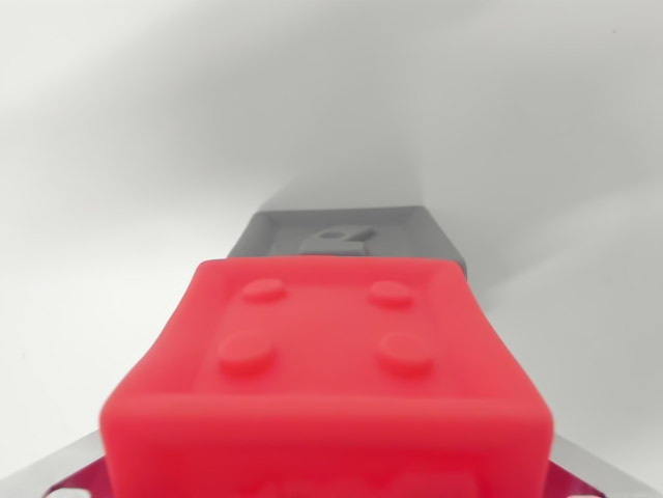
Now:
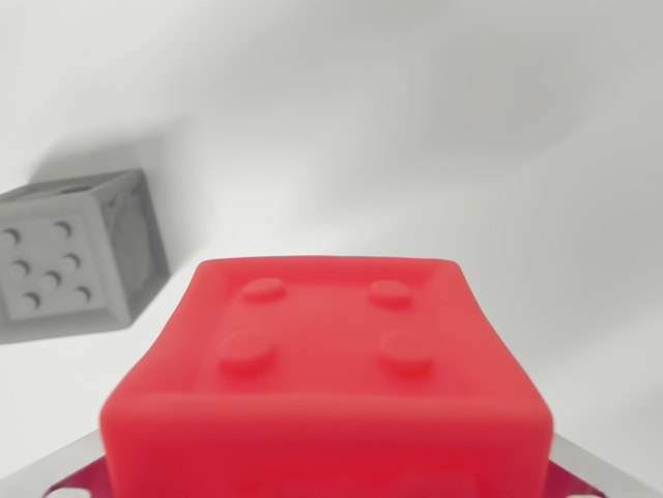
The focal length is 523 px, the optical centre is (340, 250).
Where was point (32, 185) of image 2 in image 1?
[271, 214]
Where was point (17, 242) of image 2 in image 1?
hidden
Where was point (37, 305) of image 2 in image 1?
hidden
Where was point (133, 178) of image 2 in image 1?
[430, 223]
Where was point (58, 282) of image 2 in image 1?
hidden
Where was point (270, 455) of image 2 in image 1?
moved
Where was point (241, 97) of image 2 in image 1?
[594, 120]
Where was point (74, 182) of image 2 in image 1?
[338, 218]
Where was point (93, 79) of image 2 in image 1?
[389, 74]
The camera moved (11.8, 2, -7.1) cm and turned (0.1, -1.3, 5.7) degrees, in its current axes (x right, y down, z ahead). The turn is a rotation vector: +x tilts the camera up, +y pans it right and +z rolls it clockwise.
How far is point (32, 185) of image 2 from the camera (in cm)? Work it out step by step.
Same point in image 1: (271, 214)
Lens distortion: small
With the camera's turn undone = (271, 214) rotated by (-0.1, 1.3, -5.7) degrees = (280, 221)
Disparity in x = 280 − 32 = 248 px
Pixels from centre = 280 − 340 = -60 px
Depth = (focal length × move right − pixels from centre × move ahead) / disparity = (523 × 11.8 − (-60) × (-7.1)) / 248 = (6171.4 − 426) / 248 = 5745.4 / 248 = 23.2 cm
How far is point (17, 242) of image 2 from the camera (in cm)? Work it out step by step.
Same point in image 1: hidden, so can't triangulate
Depth ≈ 19.5 cm
